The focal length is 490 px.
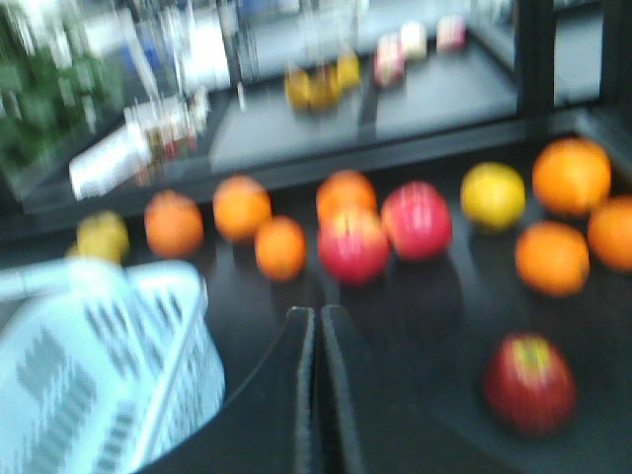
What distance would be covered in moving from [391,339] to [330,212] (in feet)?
0.730

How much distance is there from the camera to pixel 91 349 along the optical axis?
1.823 feet

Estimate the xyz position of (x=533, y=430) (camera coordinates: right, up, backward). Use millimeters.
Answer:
(180, -172, -408)

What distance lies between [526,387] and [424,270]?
10.21 inches

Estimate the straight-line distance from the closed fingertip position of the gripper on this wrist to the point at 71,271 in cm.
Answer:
32.6

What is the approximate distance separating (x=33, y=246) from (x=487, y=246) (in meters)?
0.822

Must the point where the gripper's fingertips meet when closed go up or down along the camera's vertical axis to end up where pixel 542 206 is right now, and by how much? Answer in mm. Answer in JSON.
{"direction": "up", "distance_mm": 51}

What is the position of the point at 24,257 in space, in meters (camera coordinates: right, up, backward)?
(-0.565, -0.069, -0.963)

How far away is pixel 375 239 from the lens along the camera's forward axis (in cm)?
62.0

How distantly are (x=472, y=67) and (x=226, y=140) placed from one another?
0.663 meters

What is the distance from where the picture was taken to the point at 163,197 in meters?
0.944

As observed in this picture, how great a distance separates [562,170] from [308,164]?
42.8 centimetres

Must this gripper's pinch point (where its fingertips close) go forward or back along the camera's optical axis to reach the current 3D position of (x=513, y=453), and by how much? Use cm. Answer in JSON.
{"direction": "forward", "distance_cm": 30.4}

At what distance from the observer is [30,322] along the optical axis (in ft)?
1.652

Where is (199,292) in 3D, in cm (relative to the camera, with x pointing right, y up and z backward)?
(-11.1, -6.9, -47.4)

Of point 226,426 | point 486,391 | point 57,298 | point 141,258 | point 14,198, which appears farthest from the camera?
point 14,198

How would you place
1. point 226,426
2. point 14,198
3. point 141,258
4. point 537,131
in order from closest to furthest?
point 226,426
point 537,131
point 141,258
point 14,198

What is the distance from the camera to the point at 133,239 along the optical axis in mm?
913

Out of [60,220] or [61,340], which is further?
[60,220]

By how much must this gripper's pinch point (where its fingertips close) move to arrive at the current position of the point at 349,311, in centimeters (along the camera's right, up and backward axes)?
(4.2, -8.3, -49.5)

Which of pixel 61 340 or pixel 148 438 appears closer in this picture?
pixel 148 438

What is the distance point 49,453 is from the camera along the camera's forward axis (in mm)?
488

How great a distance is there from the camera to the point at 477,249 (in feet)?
2.150

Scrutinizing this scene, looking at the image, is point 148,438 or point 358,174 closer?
point 148,438

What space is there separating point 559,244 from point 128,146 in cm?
107.1

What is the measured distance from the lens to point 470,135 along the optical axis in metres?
0.856

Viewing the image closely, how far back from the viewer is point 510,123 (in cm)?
83.9
